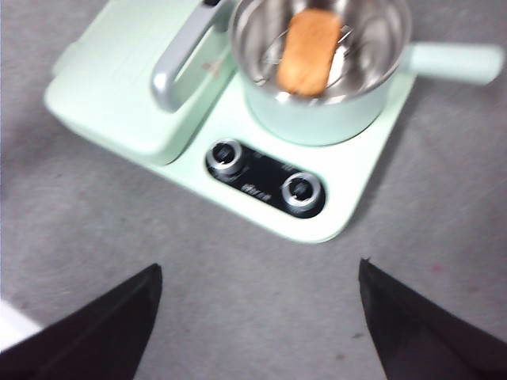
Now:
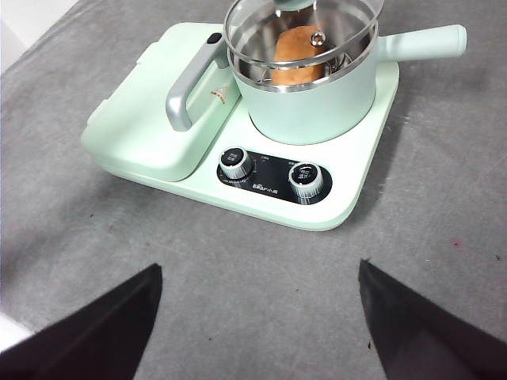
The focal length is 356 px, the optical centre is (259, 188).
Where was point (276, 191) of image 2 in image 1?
[268, 197]
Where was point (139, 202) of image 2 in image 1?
[113, 168]
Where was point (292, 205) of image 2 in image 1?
[284, 216]
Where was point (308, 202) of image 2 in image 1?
[301, 215]
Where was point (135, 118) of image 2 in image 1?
[112, 79]
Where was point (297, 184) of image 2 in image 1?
[292, 196]
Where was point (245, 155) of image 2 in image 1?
[239, 152]
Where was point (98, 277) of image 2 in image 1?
[70, 249]
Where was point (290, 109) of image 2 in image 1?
[297, 116]
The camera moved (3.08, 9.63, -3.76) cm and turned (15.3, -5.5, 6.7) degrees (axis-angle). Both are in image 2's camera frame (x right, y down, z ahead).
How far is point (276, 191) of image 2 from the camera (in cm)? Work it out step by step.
Match in image 1: (268, 197)
Lens distortion: small
Corrected for the turn = (268, 197) rotated by (-15.3, 5.5, -6.7) degrees = (310, 292)
Parallax in y = 292 − 191 = 101 px
Pixels from centre = 292 − 188 = 104 px
Depth = (focal length × move down − pixels from centre × move ahead) / parallax = (356 × 9.63 − 104 × (-3.76)) / 101 = (3428.28 − (-391.04)) / 101 = 3819.32 / 101 = 37.8 cm
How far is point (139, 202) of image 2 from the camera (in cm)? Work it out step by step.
Match in image 1: (113, 168)
Lens distortion: small
Corrected for the turn = (113, 168) rotated by (-15.3, 5.5, -6.7) degrees = (153, 278)
Parallax in y = 278 − 202 = 76 px
Pixels from centre = 278 − 188 = 90 px
Depth = (focal length × move down − pixels from centre × move ahead) / parallax = (356 × 9.63 − 90 × (-3.76)) / 76 = (3428.28 − (-338.4)) / 76 = 3766.68 / 76 = 49.6 cm
